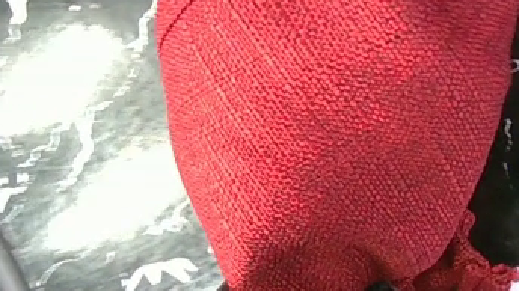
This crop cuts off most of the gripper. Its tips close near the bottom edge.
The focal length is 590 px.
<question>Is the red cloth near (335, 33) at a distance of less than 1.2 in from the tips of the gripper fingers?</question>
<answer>Nope.</answer>
